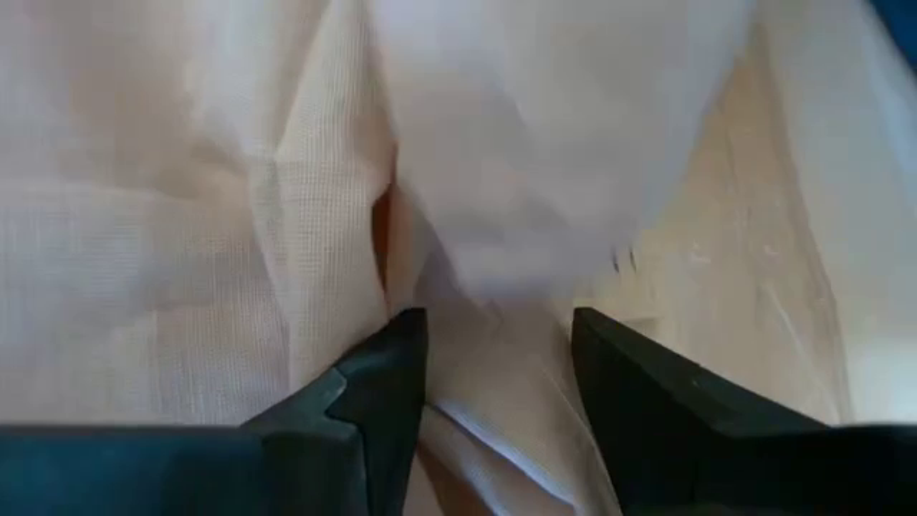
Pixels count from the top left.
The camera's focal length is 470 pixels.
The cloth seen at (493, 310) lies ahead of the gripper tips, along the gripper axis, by 0.4 in.
